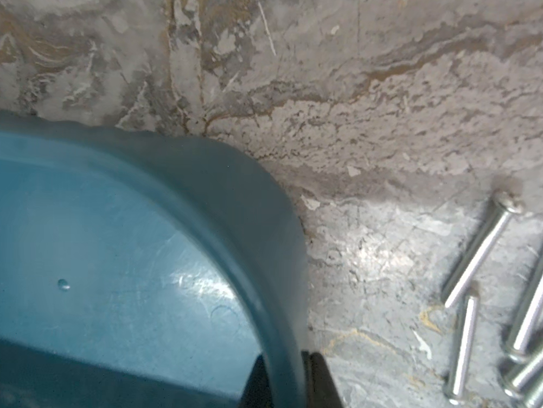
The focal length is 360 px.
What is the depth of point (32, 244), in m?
0.16
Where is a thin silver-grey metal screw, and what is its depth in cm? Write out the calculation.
Location: (506, 205)
Opposite edges: (441, 295), (512, 195)
Apparent size = √((512 − 441)² + (295 − 195)²) = 123 px
Physical size ≈ 4.2 cm
Distance from the camera = focal length × physical size / apparent size = 360 × 4.2 / 123 = 12.3 cm
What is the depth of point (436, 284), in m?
0.13
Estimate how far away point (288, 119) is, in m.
0.13
